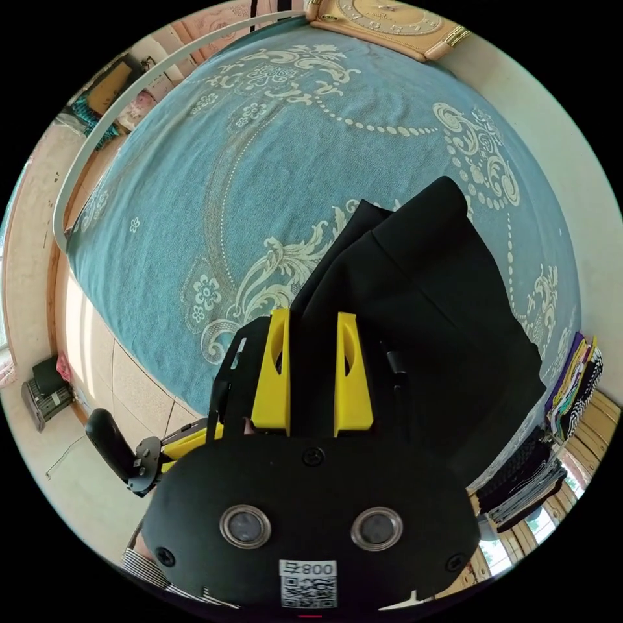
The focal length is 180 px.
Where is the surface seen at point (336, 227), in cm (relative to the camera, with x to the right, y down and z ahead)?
(2.9, -9.5, 18.3)

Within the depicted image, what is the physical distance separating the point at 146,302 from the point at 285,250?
212 millimetres

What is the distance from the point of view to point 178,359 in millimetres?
209

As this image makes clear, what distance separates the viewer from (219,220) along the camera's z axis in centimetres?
18.0

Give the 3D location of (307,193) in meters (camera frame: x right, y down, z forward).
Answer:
(-0.002, -0.136, 0.176)

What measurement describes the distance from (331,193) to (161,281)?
23.8 cm

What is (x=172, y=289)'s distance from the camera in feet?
0.633

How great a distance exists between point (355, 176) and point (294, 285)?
147 millimetres

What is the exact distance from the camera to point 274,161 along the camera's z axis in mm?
168

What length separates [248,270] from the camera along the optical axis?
0.625 ft

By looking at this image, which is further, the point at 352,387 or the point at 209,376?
the point at 209,376

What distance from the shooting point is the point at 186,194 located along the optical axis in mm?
171

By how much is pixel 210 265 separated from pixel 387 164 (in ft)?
0.815

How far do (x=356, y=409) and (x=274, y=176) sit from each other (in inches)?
9.07

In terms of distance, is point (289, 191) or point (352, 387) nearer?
point (352, 387)

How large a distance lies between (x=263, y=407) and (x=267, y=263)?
0.158 metres

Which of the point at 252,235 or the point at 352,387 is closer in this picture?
the point at 352,387

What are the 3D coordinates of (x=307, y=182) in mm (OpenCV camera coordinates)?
(-3, -149, 173)

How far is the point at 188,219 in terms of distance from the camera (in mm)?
178

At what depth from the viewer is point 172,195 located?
170mm

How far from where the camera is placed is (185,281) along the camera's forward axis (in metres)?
0.192
